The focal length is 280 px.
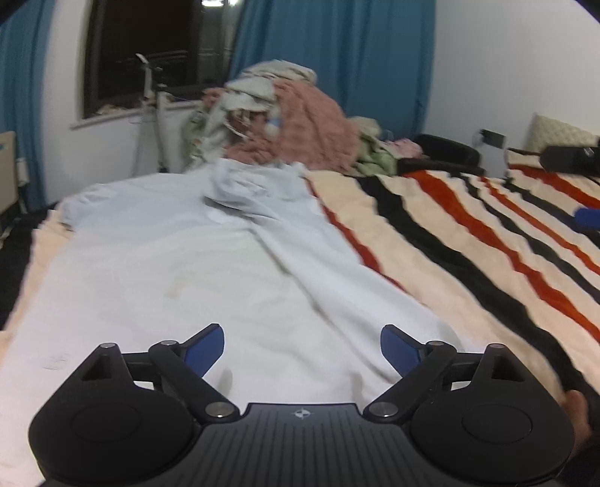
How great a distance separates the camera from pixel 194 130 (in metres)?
1.24

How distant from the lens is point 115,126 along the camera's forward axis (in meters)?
1.23

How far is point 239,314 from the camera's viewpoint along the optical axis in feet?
0.90

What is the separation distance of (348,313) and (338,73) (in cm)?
176.8

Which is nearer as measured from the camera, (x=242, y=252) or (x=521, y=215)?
(x=242, y=252)

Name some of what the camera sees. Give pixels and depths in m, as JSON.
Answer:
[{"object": "pale blue shirt", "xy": [195, 269], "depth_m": 0.328}]

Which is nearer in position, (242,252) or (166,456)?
(166,456)

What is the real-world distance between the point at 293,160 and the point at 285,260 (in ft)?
2.74

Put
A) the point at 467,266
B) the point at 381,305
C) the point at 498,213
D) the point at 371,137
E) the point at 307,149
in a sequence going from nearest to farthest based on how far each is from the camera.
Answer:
the point at 381,305 < the point at 467,266 < the point at 498,213 < the point at 307,149 < the point at 371,137

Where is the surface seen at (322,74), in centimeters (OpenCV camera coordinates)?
(11.9, -118.0, 147.1)

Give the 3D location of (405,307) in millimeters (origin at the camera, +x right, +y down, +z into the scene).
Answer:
(116, 52, 298)

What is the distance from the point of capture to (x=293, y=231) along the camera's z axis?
1.379 feet

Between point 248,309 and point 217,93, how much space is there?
126.4 cm

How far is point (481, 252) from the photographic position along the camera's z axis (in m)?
0.48

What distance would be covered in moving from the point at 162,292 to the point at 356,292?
228 mm

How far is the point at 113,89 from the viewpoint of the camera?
3.918 feet

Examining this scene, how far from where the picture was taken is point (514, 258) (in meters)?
0.47

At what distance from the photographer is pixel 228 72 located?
140.9 cm
